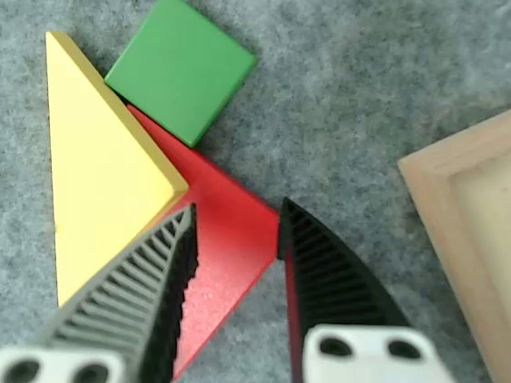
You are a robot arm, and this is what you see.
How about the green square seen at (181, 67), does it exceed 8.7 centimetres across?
no
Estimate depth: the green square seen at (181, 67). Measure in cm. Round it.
13 centimetres
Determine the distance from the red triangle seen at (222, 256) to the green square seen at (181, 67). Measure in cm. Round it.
6 centimetres
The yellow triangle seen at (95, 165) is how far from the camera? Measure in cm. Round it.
13 centimetres
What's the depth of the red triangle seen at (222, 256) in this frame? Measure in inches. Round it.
5 inches
